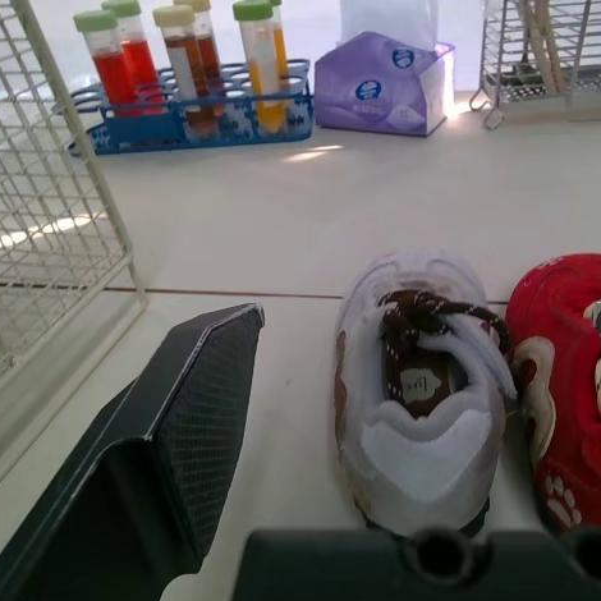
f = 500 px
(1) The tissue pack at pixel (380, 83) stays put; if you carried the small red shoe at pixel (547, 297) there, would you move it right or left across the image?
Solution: left
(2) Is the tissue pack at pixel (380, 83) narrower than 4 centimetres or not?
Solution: no
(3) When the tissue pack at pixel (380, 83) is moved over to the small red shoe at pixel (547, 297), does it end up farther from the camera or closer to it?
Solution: closer
